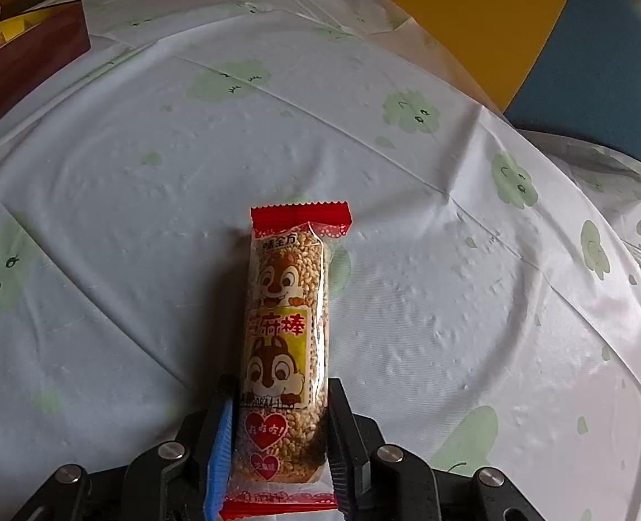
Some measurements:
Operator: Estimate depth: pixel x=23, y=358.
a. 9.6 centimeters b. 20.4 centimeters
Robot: a. 9.6 centimeters
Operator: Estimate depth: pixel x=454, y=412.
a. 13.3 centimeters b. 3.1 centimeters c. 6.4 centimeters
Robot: a. 13.3 centimeters
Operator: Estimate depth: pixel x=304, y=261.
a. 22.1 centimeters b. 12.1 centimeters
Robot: b. 12.1 centimeters
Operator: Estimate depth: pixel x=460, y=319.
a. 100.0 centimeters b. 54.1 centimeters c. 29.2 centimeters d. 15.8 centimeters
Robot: d. 15.8 centimeters
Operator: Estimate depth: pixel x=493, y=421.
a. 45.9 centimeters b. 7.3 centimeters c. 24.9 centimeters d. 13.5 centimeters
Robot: d. 13.5 centimeters
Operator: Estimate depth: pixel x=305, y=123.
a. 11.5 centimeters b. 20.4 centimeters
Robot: b. 20.4 centimeters
